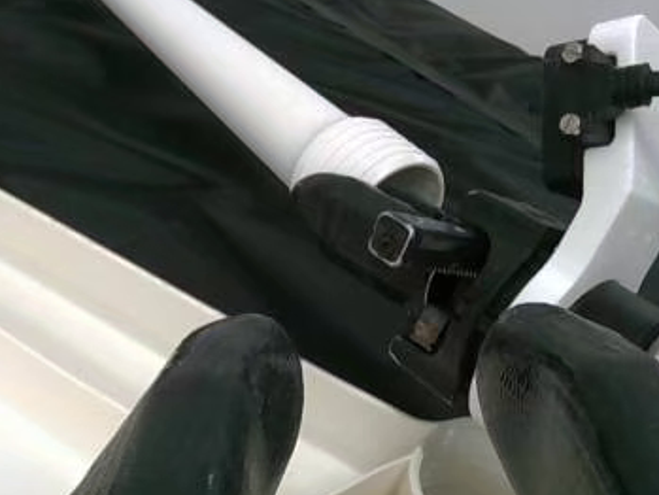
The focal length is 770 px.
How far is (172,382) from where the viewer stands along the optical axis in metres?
0.07

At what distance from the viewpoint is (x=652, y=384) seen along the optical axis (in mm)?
72

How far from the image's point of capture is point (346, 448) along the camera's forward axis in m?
0.27

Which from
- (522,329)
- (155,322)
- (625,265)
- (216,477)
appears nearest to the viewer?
(216,477)

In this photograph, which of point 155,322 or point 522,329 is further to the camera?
point 155,322

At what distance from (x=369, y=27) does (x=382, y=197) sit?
0.46 metres

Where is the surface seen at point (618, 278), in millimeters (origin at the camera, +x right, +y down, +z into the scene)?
(79, 9, 210)

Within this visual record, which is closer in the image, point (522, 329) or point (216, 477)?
point (216, 477)

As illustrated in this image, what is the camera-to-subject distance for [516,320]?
0.09 metres

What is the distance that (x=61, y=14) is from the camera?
52.7 centimetres

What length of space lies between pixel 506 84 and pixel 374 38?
0.376ft

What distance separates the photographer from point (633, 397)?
7.0 centimetres

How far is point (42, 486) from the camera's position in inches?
9.66

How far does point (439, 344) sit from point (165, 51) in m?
0.24

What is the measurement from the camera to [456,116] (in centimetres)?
54.9

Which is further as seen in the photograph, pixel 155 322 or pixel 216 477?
pixel 155 322

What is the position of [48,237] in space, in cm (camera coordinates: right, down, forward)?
(-11.4, -0.4, 31.1)

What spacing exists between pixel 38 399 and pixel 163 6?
0.771ft

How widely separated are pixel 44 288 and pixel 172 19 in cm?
15.9

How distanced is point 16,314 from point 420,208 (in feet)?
0.57

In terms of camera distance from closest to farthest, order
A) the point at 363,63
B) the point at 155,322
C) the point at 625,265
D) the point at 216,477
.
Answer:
the point at 216,477
the point at 625,265
the point at 155,322
the point at 363,63

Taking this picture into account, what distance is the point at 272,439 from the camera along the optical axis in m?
0.08

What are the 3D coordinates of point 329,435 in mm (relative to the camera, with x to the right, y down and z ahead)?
(0, 68, 275)
